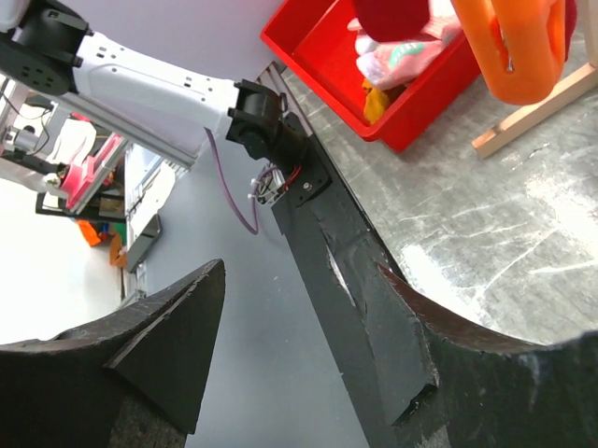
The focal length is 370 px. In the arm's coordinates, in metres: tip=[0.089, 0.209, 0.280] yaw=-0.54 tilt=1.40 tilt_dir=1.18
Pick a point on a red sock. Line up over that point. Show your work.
Red sock: pixel (389, 21)
Going straight down, the gripper lands at: (501, 345)
Offset right in the picture ≈ 0.000 m
Offset up in the picture ≈ 0.311 m
Picture right, in the arm's axes = (cos(yaw), sin(yaw)) = (cos(-0.54), sin(-0.54)) = (0.858, -0.514)
Picture up, in the arm's axes = (-sin(yaw), cos(yaw)) = (0.514, 0.858)
Move = offset right * picture right + offset up * picture up = 0.000 * (0.858, -0.514) + 0.311 * (0.514, 0.858) = (0.160, 0.267) m
New position = tip + move = (0.089, 0.209) + (0.160, 0.267) = (0.249, 0.476) m
Length of the move = sqrt(0.160^2 + 0.267^2) = 0.311 m
Already lined up (within 0.02 m)? 0.311 >= 0.02, so no
